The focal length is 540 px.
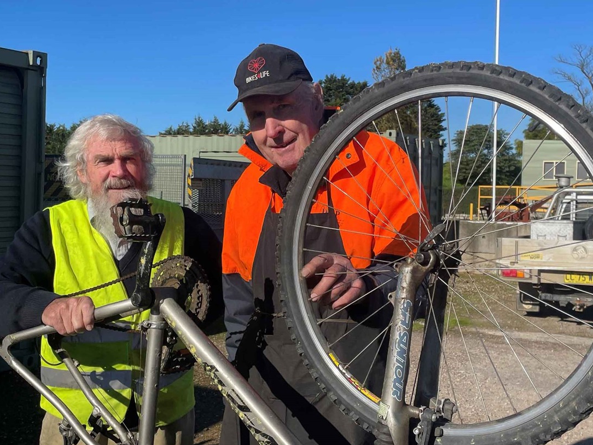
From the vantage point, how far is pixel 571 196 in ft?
26.6

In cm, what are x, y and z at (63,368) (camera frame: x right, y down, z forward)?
(-101, 63, 236)

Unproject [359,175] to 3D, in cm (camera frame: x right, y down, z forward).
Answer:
(22, -16, 186)

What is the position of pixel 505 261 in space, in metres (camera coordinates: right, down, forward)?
(2.47, 0.46, 6.36)

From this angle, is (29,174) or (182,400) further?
(29,174)

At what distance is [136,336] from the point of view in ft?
7.69

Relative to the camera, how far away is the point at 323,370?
1585 millimetres

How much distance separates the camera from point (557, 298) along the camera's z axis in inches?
283

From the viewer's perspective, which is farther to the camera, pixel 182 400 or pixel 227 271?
pixel 182 400

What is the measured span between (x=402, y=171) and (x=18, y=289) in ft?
5.05

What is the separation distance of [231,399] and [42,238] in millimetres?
1337

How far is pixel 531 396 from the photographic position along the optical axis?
4783 mm

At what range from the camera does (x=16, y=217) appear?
4.95 m

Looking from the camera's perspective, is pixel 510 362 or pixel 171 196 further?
pixel 171 196

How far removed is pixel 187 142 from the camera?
15333 mm

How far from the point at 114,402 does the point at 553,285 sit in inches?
266

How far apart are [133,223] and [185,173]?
7261mm

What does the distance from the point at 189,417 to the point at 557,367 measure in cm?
476

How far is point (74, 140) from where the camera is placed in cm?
263

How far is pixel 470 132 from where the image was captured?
1785 millimetres

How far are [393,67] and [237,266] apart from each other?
926 inches

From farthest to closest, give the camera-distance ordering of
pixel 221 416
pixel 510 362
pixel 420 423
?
pixel 510 362 → pixel 221 416 → pixel 420 423

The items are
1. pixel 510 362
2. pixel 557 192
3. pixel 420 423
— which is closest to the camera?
pixel 420 423
